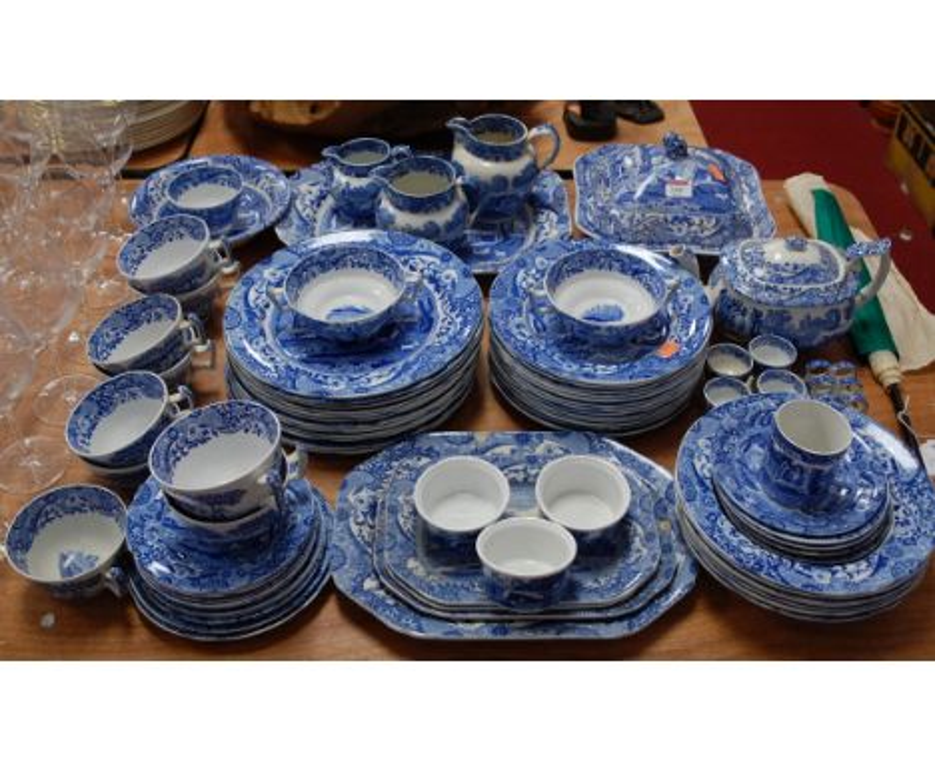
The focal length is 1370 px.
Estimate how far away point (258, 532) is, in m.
1.295
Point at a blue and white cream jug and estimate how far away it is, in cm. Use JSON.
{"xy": [500, 158], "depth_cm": 165.8}
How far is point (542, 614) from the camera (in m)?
1.282
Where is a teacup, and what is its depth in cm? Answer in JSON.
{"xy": [222, 460], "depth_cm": 136.5}
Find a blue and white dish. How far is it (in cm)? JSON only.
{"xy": [480, 628], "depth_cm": 127.8}
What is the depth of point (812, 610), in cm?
126.6
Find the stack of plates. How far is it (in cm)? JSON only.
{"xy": [460, 588], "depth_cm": 130.4}
